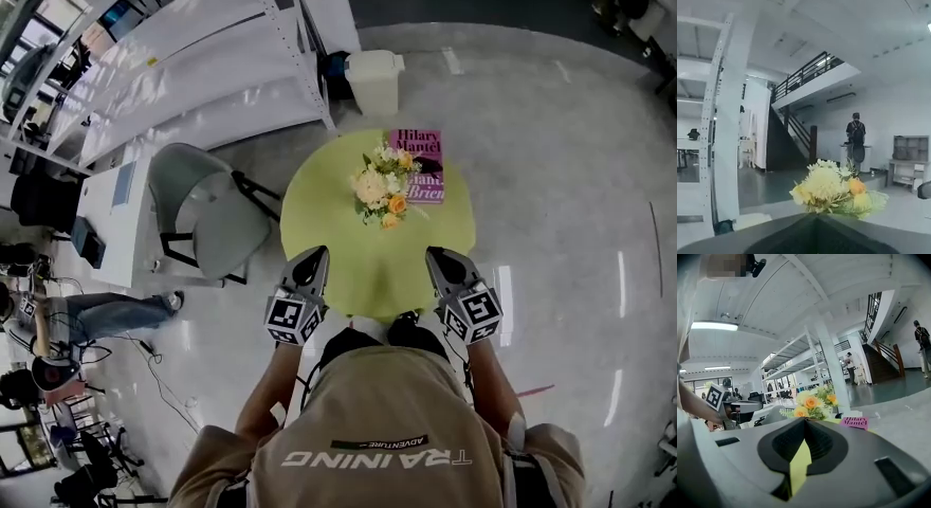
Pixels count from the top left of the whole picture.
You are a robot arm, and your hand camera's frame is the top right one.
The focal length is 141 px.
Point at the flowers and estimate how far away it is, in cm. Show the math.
Pixel: (828, 185)
Endpoints: (807, 174), (866, 216)
Size in the image = sqrt((866 - 807)^2 + (216 - 174)^2) = 72 px
True size: about 13.0 cm
Depth = focal length * true size / size in the image = 141 * 13.0 / 72 = 25.5 cm
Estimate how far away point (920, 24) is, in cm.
154.0
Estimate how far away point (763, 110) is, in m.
3.443
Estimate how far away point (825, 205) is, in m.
0.240
